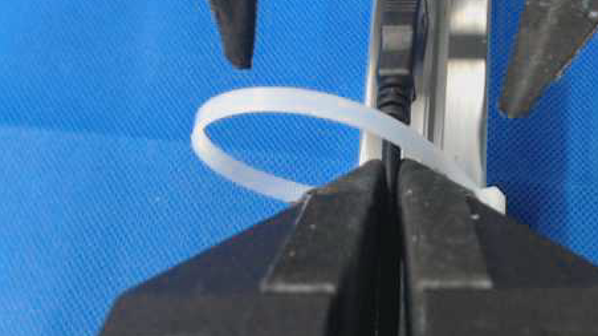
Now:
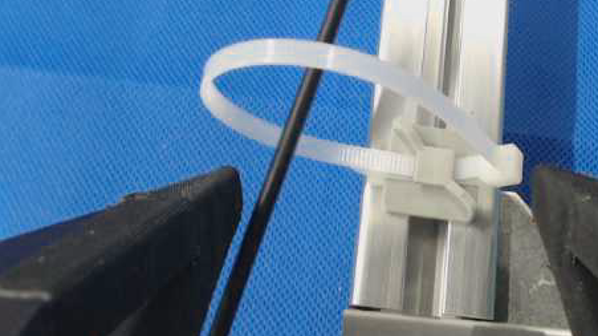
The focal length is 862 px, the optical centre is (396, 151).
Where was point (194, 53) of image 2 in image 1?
[187, 109]
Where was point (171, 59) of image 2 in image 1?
[165, 114]
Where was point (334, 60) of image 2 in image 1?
[321, 107]
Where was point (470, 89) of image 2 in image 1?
[453, 139]
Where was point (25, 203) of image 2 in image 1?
[22, 257]
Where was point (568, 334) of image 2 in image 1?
out of view
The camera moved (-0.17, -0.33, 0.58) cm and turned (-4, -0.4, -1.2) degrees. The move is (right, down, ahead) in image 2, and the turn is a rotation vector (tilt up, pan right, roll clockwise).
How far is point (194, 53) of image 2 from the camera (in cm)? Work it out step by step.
Match in image 1: (187, 109)
Lens distortion: small
Corrected for the turn = (187, 109) rotated by (4, 0.4, 1.2) degrees = (194, 44)
Parallax in y = 44 - 53 = -9 px, too small to triangulate
Depth ≈ 22.4 cm
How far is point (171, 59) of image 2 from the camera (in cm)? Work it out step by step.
Match in image 1: (165, 114)
Lens distortion: small
Corrected for the turn = (165, 114) rotated by (4, 0.4, 1.2) degrees = (172, 49)
Parallax in y = 49 - 59 = -10 px
Pixels from centre = 49 - 151 = -102 px
Depth = (focal length * move down - pixels from centre * move ahead) / parallax = (862 * (-0.33) - (-102) * 0.58) / (-10) = (-284.46 - (-59.16)) / (-10) = -225.3 / (-10) = 22.5 cm
